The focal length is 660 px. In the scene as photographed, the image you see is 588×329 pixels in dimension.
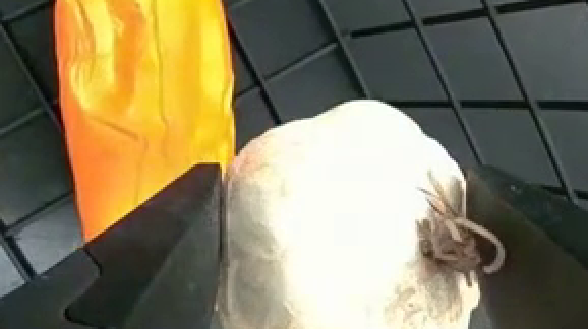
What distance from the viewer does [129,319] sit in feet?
0.21

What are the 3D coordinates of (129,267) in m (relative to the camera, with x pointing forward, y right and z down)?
(0.072, -0.017, 0.011)

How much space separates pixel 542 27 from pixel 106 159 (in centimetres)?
16.0

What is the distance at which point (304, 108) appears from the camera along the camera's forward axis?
0.689 feet

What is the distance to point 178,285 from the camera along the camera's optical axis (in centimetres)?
8.0

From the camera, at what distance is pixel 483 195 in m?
0.10

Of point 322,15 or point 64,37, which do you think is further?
point 322,15

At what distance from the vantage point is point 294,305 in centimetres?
9.8

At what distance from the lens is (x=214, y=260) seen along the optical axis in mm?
99

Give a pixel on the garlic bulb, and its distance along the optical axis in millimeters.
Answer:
[348,248], 99 millimeters

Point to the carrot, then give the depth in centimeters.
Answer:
(135, 15), 15.7 centimeters

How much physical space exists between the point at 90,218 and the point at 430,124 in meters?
0.12

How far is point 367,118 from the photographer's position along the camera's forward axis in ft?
0.36

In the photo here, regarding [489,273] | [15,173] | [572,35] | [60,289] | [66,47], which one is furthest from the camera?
[572,35]

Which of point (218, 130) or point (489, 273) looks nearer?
point (489, 273)

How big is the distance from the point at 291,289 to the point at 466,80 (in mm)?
151

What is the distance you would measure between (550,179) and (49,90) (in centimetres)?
17.3

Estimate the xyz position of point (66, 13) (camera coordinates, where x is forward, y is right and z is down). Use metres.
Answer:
(0.158, -0.055, -0.037)

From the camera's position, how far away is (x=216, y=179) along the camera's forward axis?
0.10m
